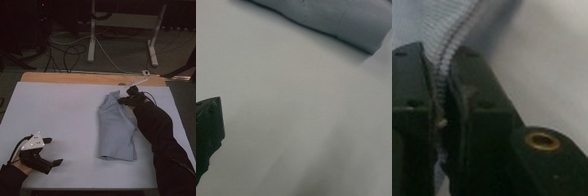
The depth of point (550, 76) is seventeen centimetres.
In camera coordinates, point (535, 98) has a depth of sixteen centimetres.
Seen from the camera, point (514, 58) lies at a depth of seventeen centimetres.
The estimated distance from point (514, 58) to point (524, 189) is ten centimetres.
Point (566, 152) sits seven centimetres from the camera.
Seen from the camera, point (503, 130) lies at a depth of eight centimetres.
